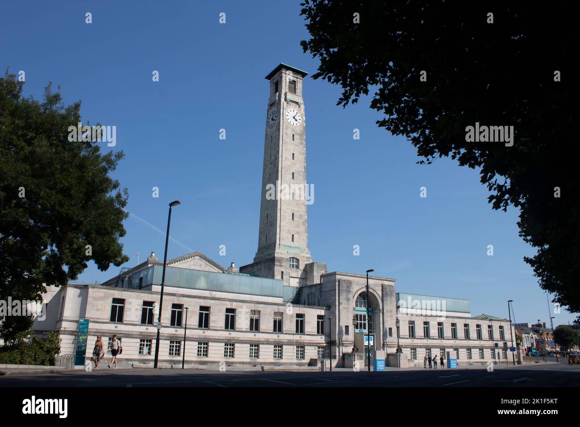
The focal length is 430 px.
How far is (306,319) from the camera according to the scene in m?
51.0

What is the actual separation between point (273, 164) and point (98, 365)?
1591 inches

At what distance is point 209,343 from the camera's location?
43469 mm

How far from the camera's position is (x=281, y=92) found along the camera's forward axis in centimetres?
6794

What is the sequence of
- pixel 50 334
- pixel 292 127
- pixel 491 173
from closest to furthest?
pixel 491 173, pixel 50 334, pixel 292 127

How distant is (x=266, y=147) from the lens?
67.9 m

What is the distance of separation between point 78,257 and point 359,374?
16943 mm

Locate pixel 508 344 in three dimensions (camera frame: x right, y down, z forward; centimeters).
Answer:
(3690, 2213, 7319)

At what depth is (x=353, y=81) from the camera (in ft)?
38.0

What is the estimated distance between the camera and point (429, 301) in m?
63.9

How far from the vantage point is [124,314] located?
39.8m

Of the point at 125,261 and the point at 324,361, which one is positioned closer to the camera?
the point at 125,261

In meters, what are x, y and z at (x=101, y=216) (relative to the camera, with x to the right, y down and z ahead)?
(-9.01, 0.14, 20.66)

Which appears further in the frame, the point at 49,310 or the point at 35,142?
the point at 49,310

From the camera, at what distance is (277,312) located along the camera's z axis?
48875mm

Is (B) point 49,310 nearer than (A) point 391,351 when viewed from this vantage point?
Yes

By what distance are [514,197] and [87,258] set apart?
18.1 m

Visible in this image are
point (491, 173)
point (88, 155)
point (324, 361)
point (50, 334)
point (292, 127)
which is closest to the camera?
point (491, 173)

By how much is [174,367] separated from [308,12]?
110ft

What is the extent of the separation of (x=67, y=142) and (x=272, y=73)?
180 ft

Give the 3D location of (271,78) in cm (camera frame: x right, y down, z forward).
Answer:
(-302, -2246, 7231)

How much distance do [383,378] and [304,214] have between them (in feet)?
141

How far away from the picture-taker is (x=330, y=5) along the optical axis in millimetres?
10914
